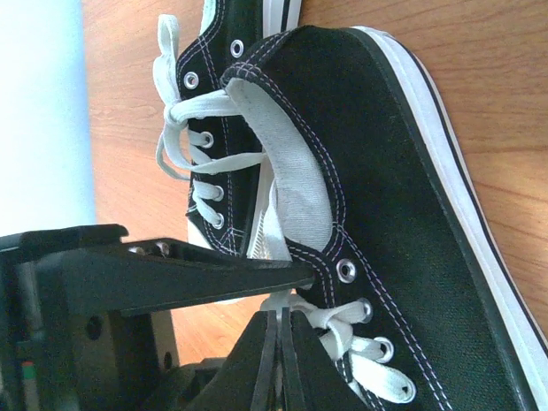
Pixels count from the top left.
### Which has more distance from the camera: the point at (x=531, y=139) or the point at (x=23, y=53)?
point at (x=23, y=53)

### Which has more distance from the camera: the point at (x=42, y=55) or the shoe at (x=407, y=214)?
point at (x=42, y=55)

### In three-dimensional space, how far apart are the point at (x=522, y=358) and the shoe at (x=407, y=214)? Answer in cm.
5.8

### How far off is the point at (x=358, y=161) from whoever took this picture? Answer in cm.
13.5

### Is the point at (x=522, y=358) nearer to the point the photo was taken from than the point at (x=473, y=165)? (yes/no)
Yes

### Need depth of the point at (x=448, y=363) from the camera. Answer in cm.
12.1

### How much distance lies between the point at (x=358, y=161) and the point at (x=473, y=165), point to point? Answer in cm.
4.4

